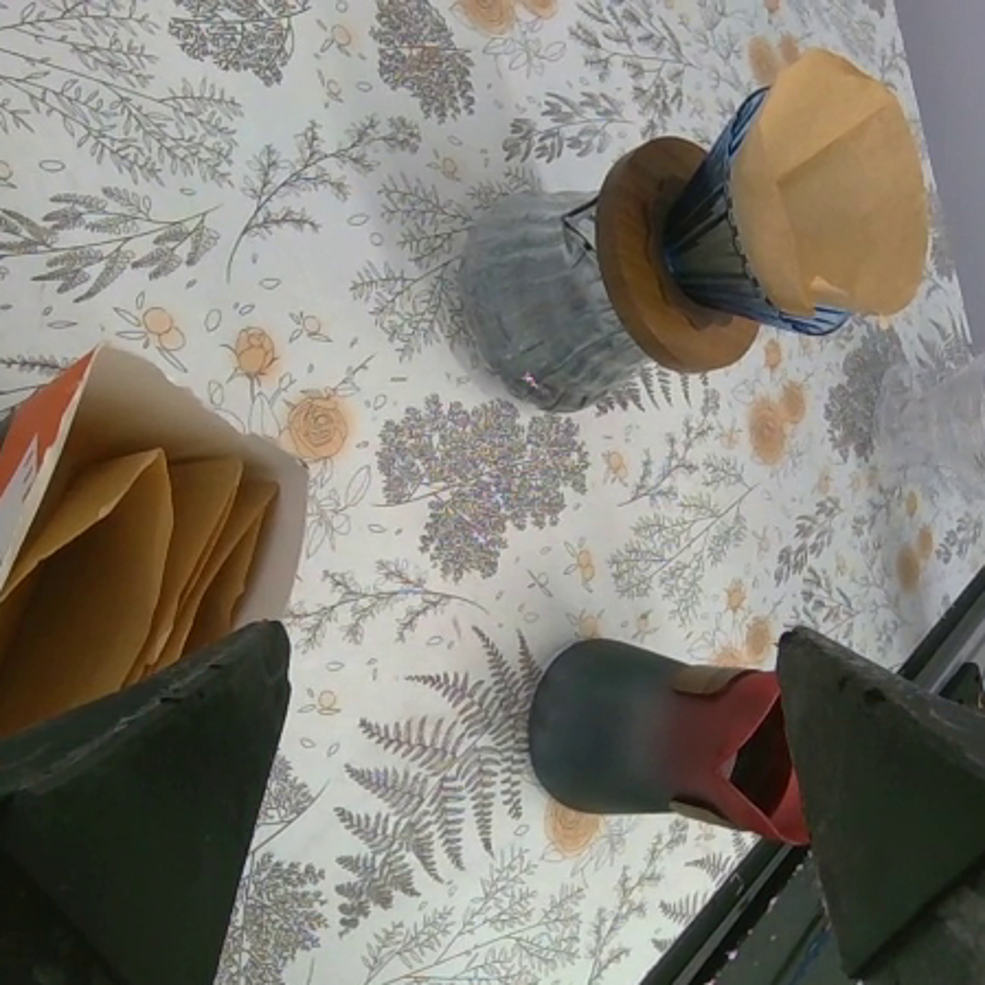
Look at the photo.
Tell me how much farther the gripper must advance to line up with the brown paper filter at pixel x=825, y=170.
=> Approximately 9.7 inches.
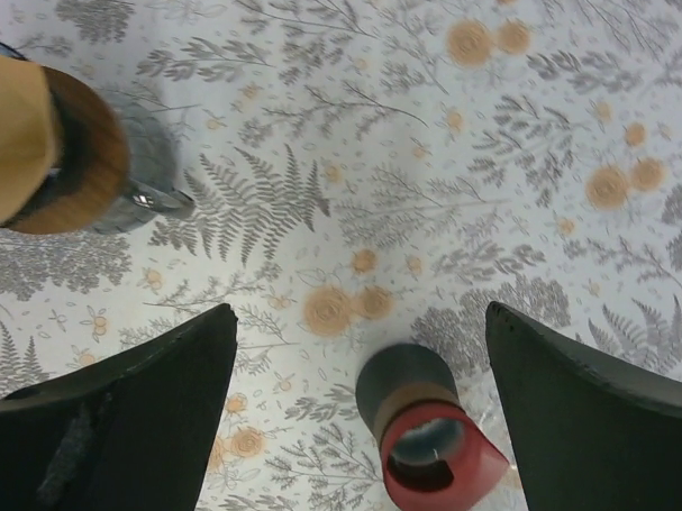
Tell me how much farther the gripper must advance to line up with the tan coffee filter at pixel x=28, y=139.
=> Approximately 3.2 inches.
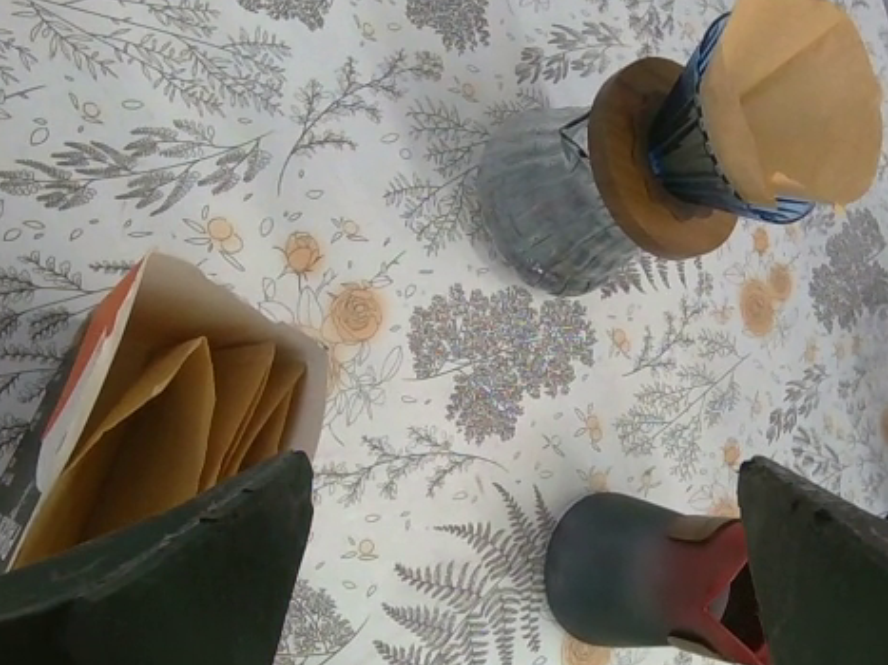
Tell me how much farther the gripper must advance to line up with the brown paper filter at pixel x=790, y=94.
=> Approximately 9.6 inches.
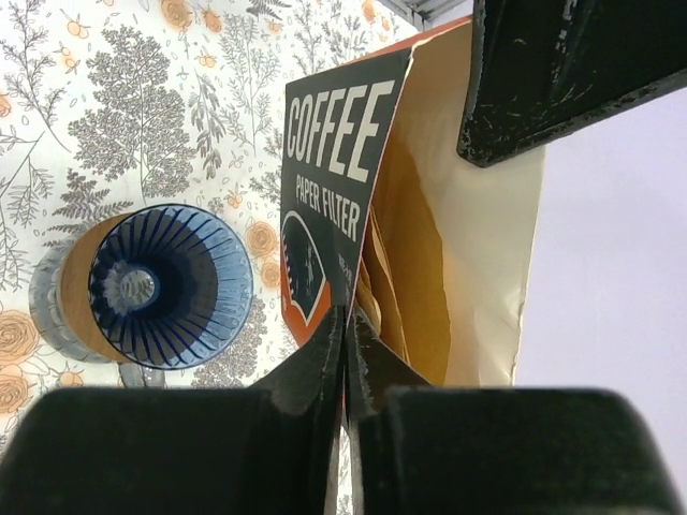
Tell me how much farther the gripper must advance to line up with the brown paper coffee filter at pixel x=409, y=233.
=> Approximately 1.0 inches.
